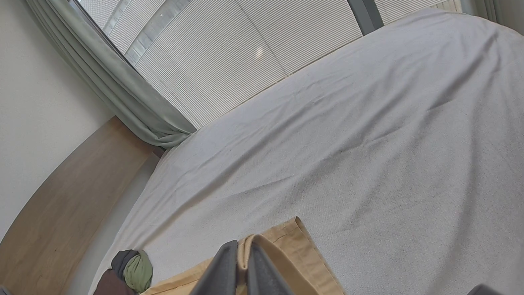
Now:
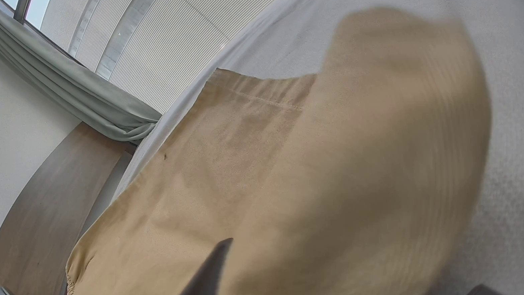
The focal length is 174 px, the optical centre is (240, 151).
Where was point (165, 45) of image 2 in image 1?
[213, 64]
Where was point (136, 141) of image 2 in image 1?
[166, 147]
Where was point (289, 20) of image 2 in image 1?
[353, 165]
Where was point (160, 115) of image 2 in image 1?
[193, 128]
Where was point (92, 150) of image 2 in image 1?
[122, 148]
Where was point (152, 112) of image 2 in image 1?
[186, 123]
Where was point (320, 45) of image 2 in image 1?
[363, 255]
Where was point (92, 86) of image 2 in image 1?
[132, 87]
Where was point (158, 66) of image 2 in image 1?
[201, 82]
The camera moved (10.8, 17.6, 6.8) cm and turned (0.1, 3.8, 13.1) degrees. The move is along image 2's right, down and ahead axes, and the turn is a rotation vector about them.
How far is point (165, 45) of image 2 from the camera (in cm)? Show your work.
In image 1: (213, 64)
Lens distortion: too large to triangulate
Depth by eye ≈ 91.0 cm
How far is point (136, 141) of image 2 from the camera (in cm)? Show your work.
In image 1: (166, 147)
Lens distortion: too large to triangulate
Depth by eye ≈ 112.8 cm
